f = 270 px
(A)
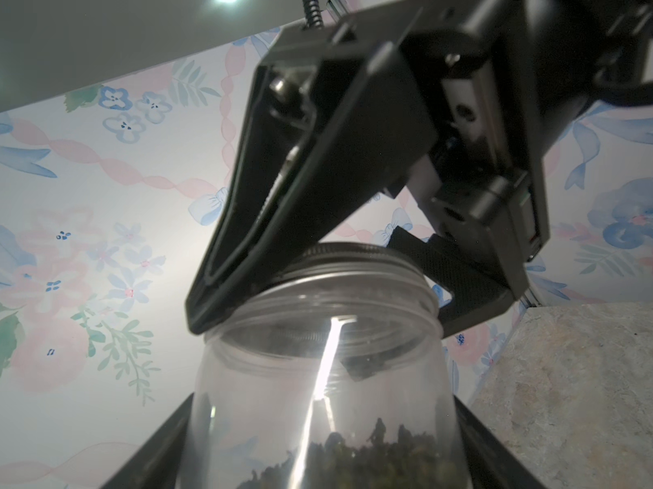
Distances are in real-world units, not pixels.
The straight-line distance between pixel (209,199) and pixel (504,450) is 56 cm.
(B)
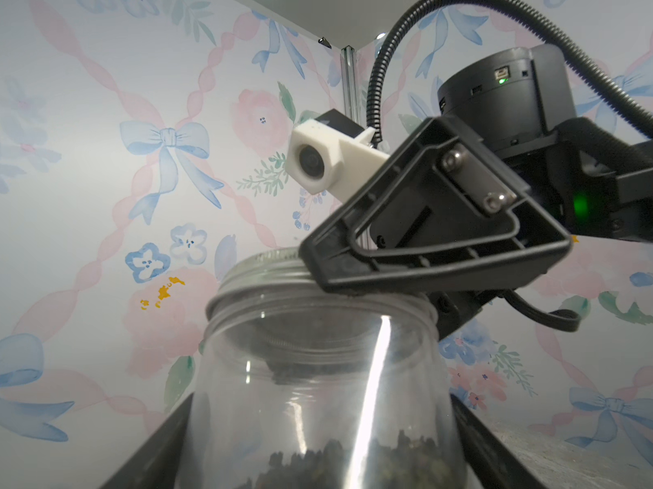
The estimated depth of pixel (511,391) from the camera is 66 cm.
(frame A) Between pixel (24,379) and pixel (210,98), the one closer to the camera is pixel (24,379).
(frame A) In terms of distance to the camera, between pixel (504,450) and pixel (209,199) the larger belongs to pixel (209,199).
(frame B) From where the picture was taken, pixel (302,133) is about 16 cm away.
